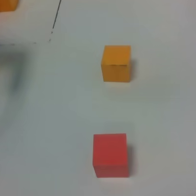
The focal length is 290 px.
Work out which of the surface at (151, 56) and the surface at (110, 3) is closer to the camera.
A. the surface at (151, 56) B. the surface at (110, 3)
A
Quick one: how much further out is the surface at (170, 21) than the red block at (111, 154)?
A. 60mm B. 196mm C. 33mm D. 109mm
B
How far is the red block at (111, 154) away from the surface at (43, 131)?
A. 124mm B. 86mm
A
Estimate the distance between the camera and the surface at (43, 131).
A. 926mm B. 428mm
B
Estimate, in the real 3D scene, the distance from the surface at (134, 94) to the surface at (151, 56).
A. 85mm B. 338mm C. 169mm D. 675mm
A
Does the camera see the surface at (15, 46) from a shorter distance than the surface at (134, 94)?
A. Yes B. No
B
